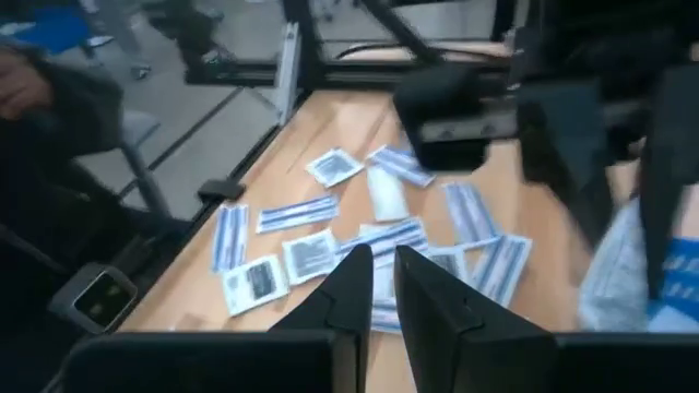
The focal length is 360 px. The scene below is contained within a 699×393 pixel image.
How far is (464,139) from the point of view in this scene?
18.2 centimetres

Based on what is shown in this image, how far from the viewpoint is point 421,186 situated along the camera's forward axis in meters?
0.395

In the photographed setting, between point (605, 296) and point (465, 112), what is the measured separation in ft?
0.319

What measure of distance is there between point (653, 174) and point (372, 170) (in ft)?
1.034

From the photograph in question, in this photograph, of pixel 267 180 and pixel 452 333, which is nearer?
pixel 452 333

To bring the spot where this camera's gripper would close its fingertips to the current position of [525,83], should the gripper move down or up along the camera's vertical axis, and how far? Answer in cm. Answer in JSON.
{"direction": "up", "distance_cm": 6.9}

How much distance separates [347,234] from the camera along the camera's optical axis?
1.182ft

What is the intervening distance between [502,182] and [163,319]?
1.194 feet

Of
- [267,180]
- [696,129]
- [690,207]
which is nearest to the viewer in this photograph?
[696,129]

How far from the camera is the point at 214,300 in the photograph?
0.328 m

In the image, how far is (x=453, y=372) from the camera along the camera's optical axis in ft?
0.203

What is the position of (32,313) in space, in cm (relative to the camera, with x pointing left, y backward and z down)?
(28.7, -31.8, 10.6)

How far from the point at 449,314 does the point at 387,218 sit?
305 mm

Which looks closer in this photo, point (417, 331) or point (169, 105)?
point (417, 331)

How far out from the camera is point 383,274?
0.320m

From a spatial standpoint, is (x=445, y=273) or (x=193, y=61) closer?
(x=445, y=273)

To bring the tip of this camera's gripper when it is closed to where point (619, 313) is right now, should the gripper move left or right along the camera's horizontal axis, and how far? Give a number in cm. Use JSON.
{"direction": "right", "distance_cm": 8.1}

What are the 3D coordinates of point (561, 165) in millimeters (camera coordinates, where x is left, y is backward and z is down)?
(-84, -138, -13)

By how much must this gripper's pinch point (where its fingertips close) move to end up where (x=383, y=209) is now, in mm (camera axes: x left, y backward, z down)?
(-27, -269, -6)

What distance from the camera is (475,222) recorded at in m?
0.348

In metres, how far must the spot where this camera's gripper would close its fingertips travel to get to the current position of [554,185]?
0.094

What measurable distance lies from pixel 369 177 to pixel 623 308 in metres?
0.314

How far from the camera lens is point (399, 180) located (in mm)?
407

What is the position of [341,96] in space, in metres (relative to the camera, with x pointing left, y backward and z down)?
(0.013, -0.571, -0.163)

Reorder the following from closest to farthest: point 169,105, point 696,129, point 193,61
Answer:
point 696,129 → point 193,61 → point 169,105

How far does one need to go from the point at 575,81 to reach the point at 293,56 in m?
0.453

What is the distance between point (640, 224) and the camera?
0.391 feet
